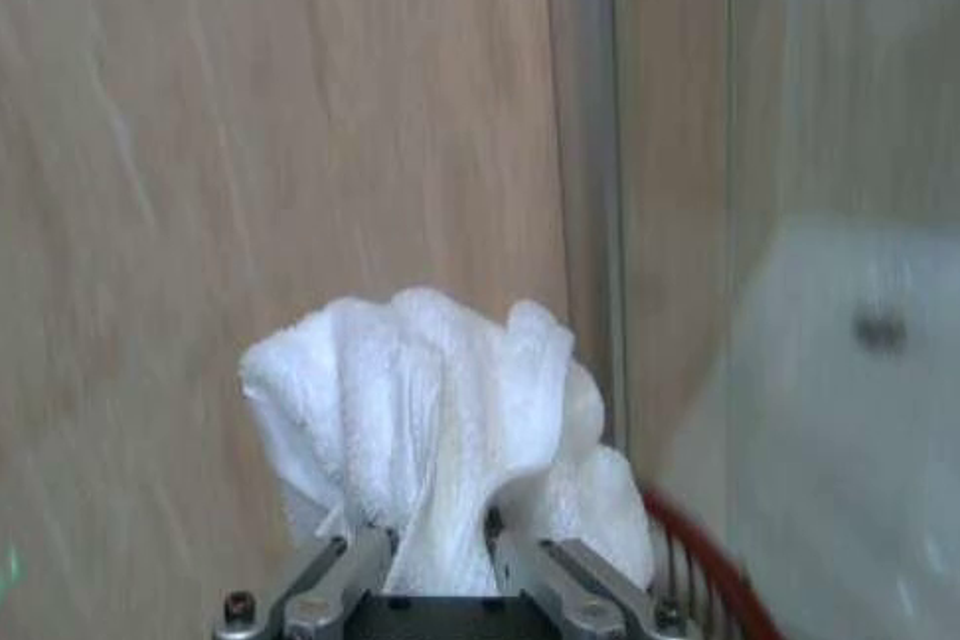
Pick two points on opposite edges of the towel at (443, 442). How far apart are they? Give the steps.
Actual span ≈ 11.0 cm
Edge pixels: (267, 453), (601, 433)
Apparent span = √((601 − 267)² + (453 − 433)²) = 335 px
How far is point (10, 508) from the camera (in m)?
0.25
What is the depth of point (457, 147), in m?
0.43
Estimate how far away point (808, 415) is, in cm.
51.7
